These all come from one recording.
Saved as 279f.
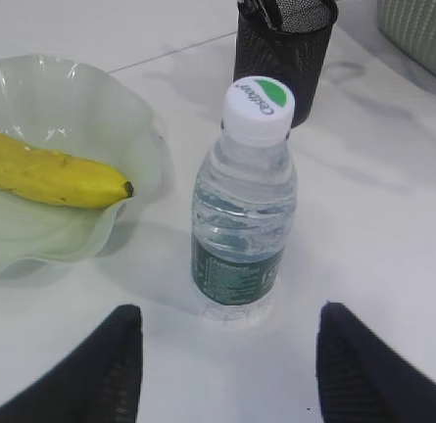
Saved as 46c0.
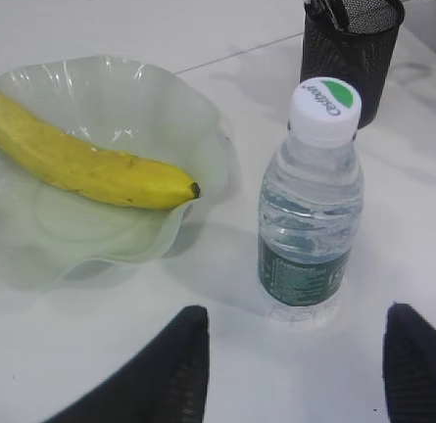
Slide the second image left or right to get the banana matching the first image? left
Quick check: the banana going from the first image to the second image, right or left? right
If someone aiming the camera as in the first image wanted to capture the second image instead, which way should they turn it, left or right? left
